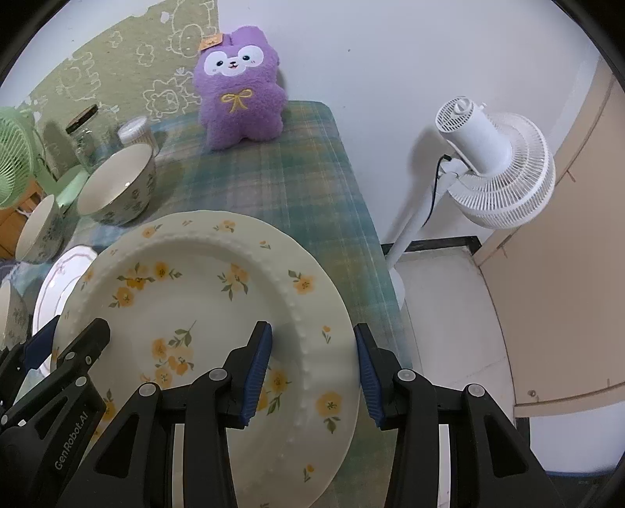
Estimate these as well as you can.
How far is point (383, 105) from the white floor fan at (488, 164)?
around 25.3 cm
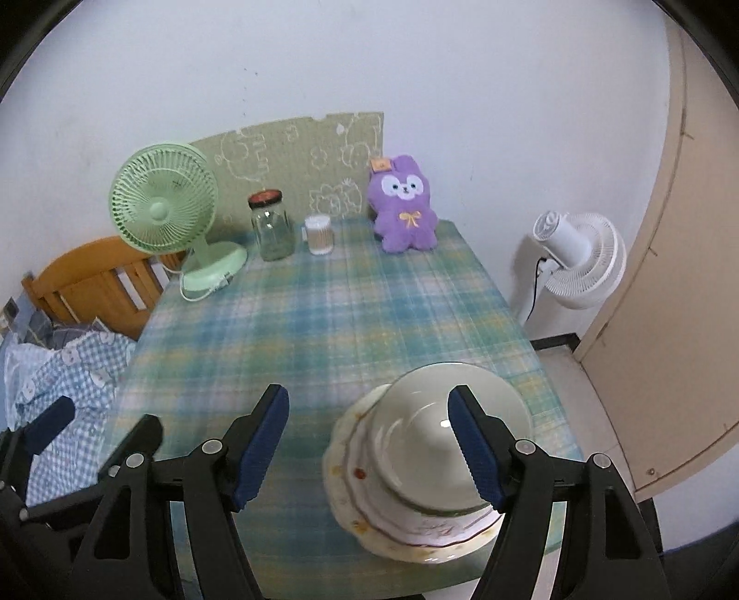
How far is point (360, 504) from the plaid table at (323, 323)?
around 28.8 cm
